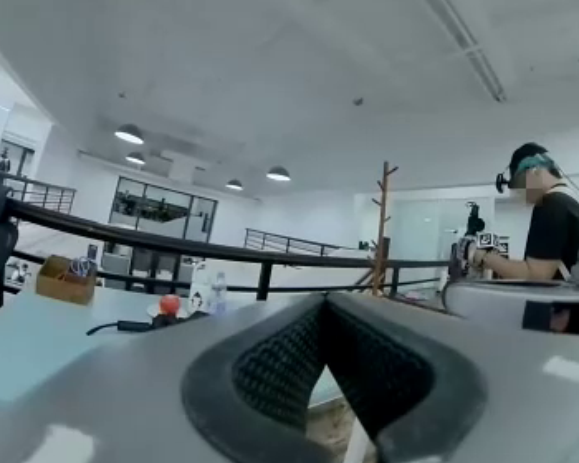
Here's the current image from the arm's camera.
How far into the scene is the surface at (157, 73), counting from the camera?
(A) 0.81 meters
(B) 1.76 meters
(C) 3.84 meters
C
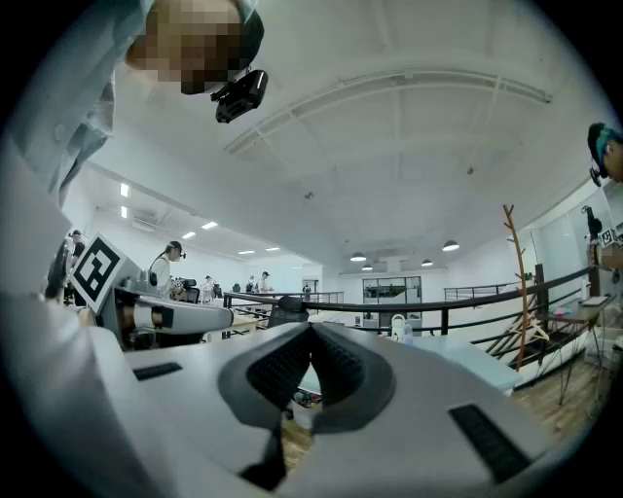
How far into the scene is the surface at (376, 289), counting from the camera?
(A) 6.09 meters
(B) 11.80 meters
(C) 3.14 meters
A
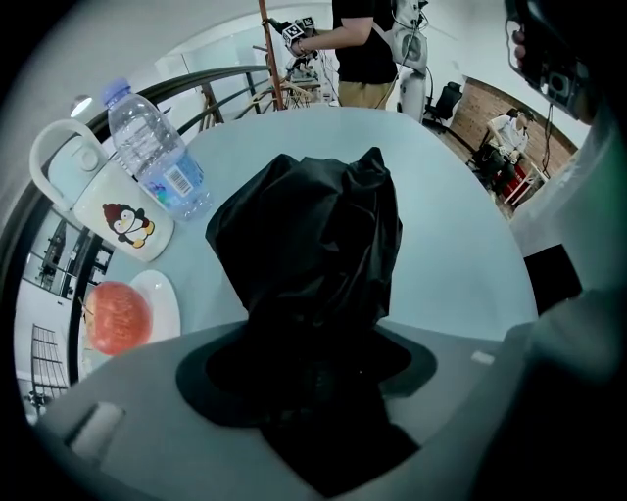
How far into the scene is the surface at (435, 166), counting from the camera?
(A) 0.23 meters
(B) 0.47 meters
A
